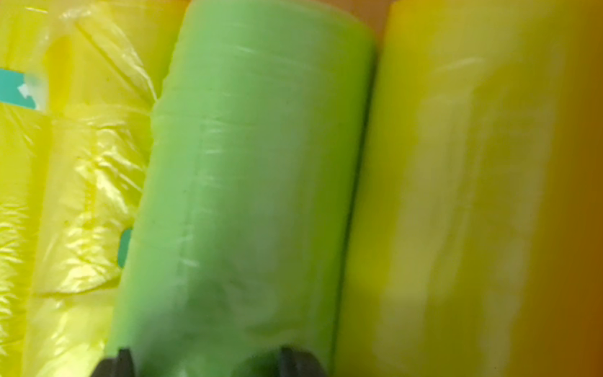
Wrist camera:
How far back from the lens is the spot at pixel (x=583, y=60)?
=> 91 mm
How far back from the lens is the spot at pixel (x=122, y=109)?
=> 116 mm
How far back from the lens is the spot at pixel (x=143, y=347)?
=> 88 mm
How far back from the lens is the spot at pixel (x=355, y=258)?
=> 102 mm
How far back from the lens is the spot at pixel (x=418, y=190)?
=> 96 mm
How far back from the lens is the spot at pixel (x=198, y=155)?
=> 89 mm
